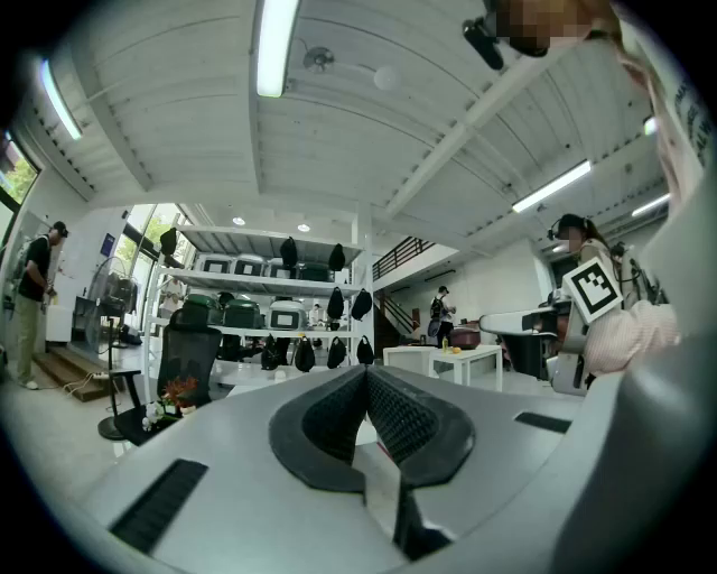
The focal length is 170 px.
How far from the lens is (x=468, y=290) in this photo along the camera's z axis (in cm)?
429.8

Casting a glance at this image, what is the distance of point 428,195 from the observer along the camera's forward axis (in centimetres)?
226.8

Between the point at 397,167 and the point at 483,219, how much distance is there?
6.681 feet

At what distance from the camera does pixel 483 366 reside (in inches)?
110.55

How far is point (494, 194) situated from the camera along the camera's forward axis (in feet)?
6.733

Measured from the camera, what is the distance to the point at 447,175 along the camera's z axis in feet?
6.125

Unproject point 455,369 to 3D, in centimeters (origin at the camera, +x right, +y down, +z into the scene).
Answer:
(87.8, 79.6, 139.6)

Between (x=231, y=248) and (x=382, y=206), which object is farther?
(x=382, y=206)

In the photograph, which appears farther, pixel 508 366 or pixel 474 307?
pixel 474 307

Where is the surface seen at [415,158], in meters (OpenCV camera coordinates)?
(0.621, -1.516, 1.691)

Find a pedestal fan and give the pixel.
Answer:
(118, 295)

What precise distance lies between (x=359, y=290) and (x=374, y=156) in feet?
5.164

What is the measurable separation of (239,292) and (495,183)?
369.3cm

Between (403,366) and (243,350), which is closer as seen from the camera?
(403,366)

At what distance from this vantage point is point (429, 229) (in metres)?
2.942

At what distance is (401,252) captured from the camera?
5504mm

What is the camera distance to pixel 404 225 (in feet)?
8.939

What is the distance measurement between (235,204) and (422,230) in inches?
117.01
